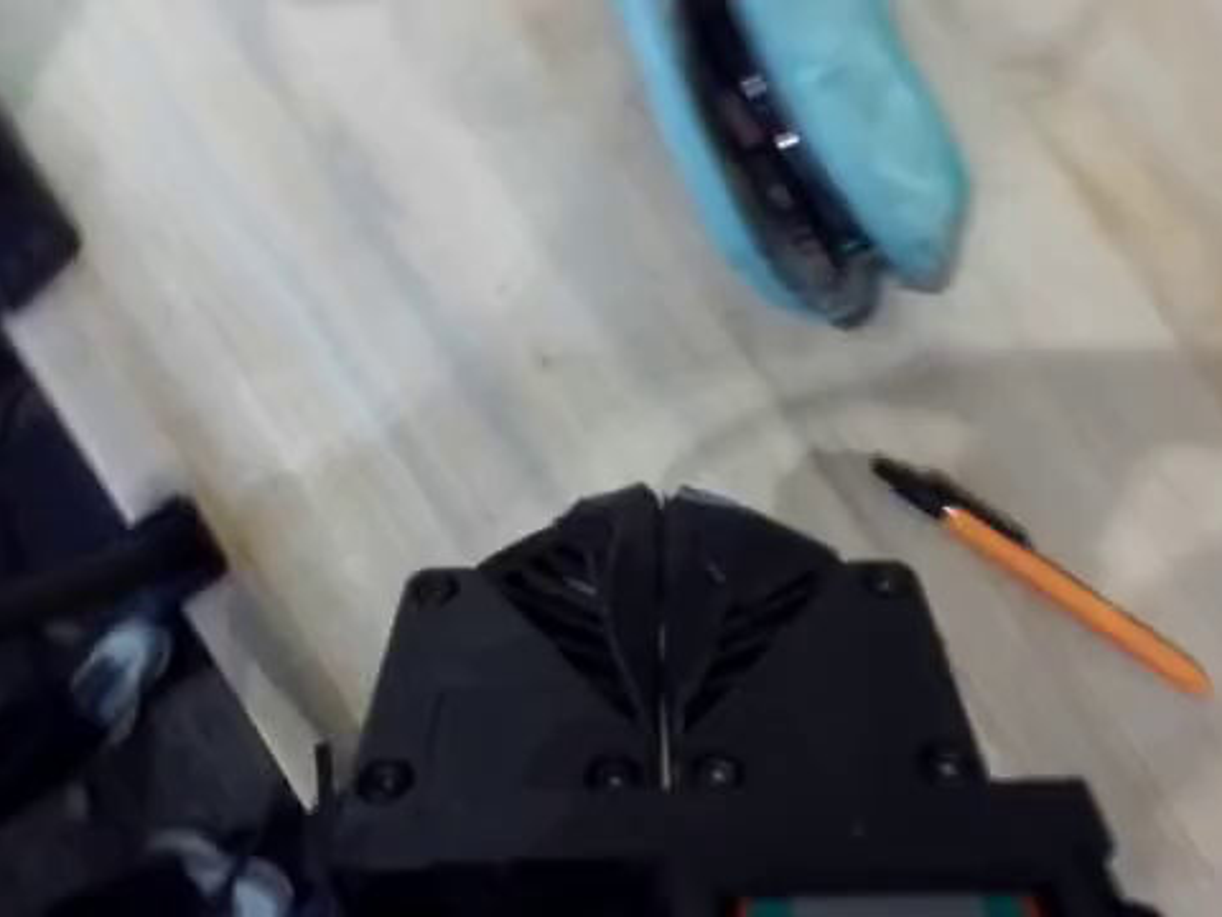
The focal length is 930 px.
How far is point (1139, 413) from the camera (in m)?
0.346
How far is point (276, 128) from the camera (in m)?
0.424
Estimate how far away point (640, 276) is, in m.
0.390
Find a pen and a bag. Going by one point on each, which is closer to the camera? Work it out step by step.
Pen: pixel (1039, 574), depth ≈ 35.4 cm
Bag: pixel (810, 141), depth ≈ 28.7 cm
Compare the depths: 28.7 < 35.4
Closer to the camera: bag
